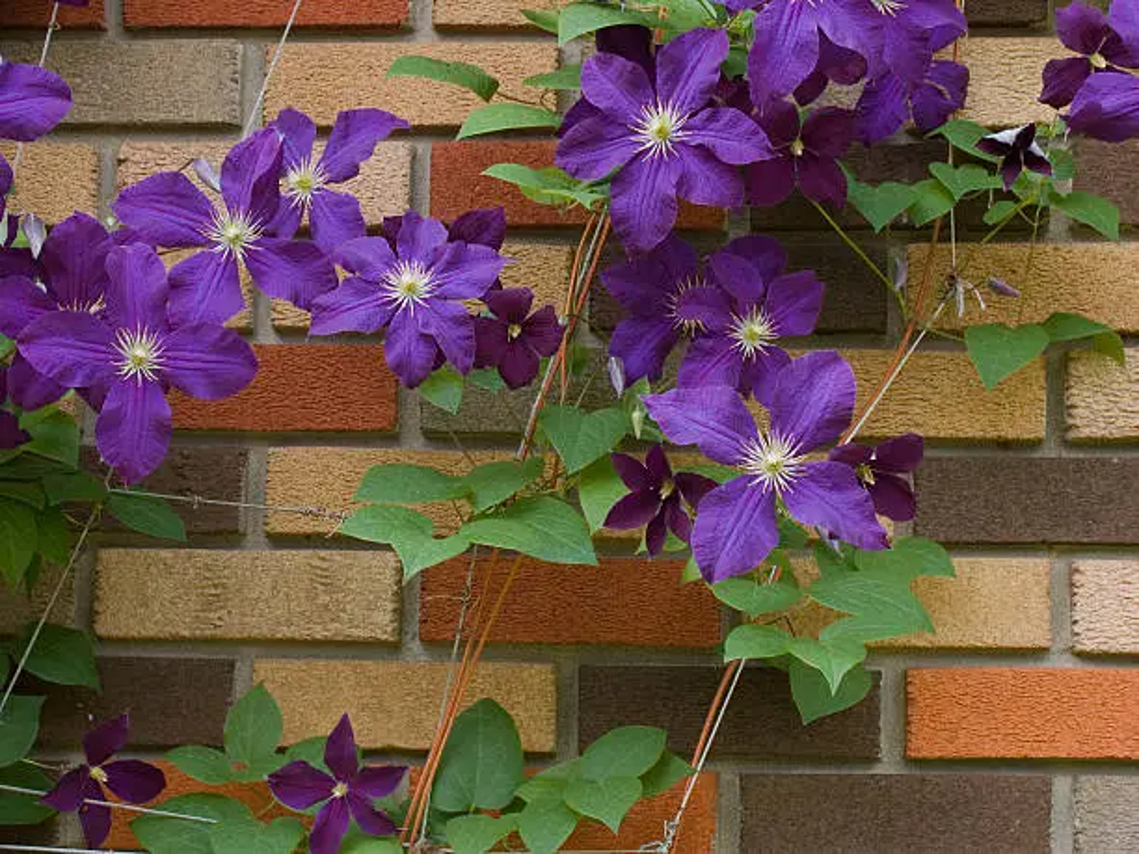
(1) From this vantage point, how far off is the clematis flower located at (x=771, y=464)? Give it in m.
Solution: The clematis flower located at (x=771, y=464) lies at roughly 1.13 metres from the camera.
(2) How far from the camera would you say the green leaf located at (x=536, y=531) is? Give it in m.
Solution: From where the picture was taken, the green leaf located at (x=536, y=531) is about 1.18 metres away.
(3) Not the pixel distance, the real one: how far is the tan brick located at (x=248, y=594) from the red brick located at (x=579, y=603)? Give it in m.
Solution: In the real scene, the tan brick located at (x=248, y=594) and the red brick located at (x=579, y=603) are separated by 0.23 metres, point to point.
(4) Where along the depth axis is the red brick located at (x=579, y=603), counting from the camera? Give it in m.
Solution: The camera sees the red brick located at (x=579, y=603) at a depth of 1.34 metres.
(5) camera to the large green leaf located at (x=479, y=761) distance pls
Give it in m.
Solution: From the viewpoint of this photo, the large green leaf located at (x=479, y=761) is 1.26 metres away.
